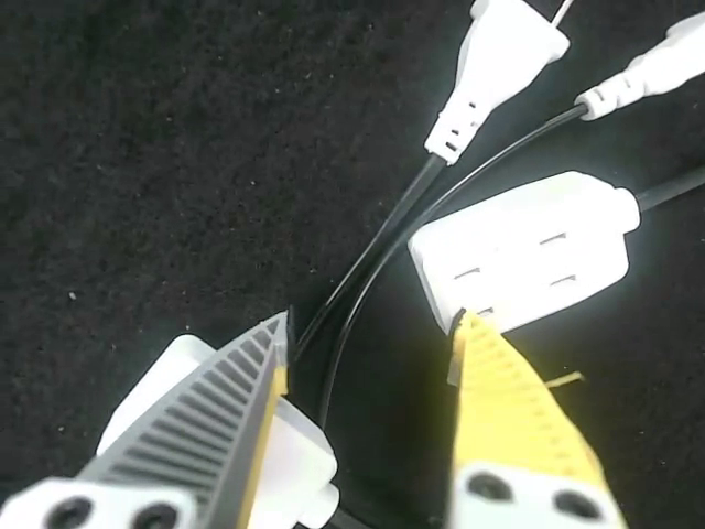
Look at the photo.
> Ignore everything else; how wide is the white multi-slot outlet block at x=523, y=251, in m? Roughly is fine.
0.03 m
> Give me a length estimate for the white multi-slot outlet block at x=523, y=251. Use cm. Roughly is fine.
6 cm
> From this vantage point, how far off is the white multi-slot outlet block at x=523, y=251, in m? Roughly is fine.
0.11 m
